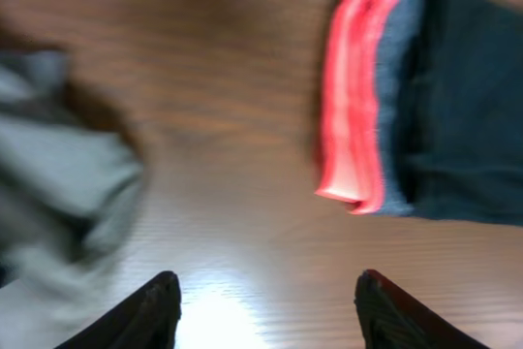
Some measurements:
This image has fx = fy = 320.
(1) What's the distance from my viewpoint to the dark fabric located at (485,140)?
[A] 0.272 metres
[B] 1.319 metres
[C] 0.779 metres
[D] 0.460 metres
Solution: [A] 0.272 metres
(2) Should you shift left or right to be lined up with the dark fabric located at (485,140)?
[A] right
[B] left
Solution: [A] right
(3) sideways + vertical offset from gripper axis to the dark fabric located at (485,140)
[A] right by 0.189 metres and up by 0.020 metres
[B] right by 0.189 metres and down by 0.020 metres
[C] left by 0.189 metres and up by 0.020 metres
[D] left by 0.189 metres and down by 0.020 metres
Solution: [B] right by 0.189 metres and down by 0.020 metres
